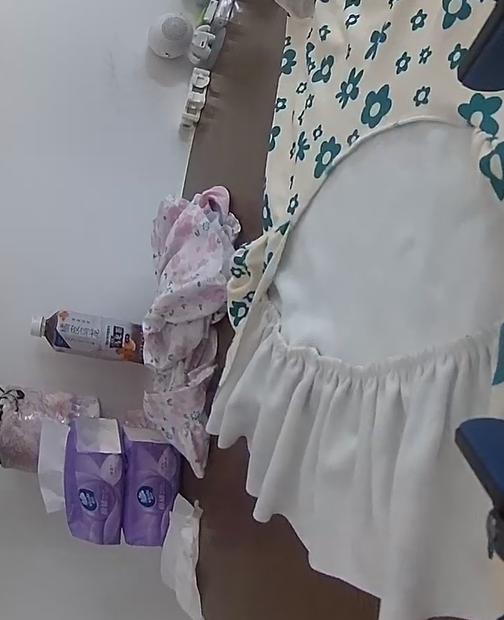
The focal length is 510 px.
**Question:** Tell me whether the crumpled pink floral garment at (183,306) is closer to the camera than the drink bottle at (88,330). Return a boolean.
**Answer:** true

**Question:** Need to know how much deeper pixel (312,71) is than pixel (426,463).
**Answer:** 190 mm

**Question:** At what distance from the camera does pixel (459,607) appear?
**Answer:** 179 mm

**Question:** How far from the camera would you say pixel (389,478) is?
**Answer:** 230 mm

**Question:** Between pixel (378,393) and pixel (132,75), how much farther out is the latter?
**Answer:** 578 mm

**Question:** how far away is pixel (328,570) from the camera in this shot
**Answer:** 272 mm

